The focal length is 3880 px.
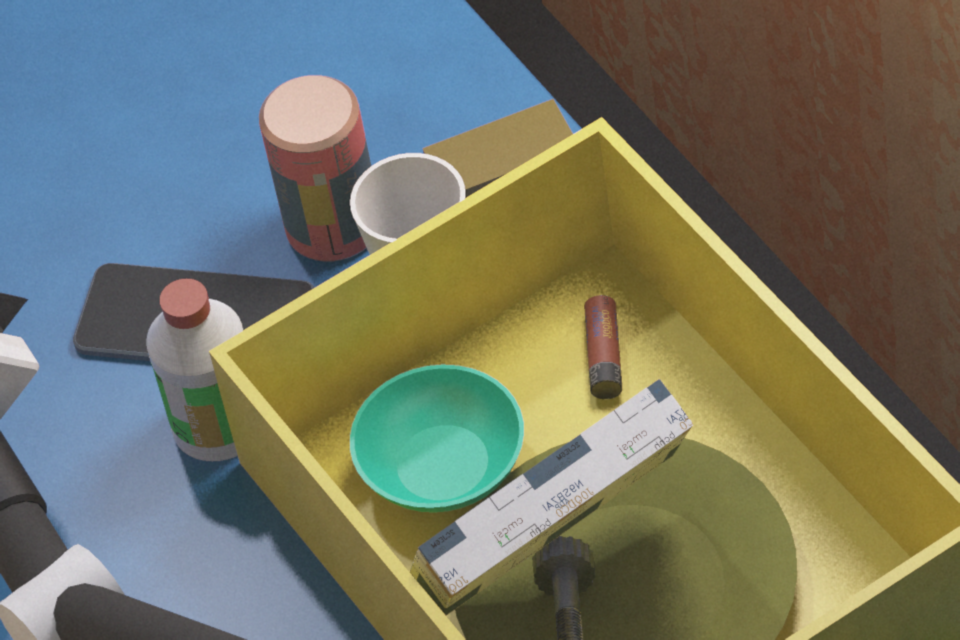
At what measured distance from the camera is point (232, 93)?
2.705m

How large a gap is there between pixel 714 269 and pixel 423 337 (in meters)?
0.208

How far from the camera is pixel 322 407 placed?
250.8cm

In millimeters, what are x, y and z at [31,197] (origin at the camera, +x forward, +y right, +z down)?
(2667, -309, -84)

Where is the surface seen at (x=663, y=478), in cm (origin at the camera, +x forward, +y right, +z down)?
(244.6, 11.6, 10.0)

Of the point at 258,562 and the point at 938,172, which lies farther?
the point at 938,172

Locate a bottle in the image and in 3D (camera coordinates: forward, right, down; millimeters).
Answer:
[192,368], at (2437, -181, 30)

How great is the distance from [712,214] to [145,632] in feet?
4.251

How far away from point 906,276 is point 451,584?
0.907 m

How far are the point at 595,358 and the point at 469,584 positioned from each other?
25.7 cm

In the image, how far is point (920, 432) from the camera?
10.519ft

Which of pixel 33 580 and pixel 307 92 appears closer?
pixel 33 580

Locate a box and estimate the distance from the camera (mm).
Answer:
[550,498], 2300 mm

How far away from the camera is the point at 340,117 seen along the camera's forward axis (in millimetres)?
2517

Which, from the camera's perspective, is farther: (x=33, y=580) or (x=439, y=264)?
(x=439, y=264)

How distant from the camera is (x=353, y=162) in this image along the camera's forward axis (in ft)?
8.318

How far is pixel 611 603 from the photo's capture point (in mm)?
2401

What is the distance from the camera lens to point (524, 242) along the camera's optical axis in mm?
2520

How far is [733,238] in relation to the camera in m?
3.353
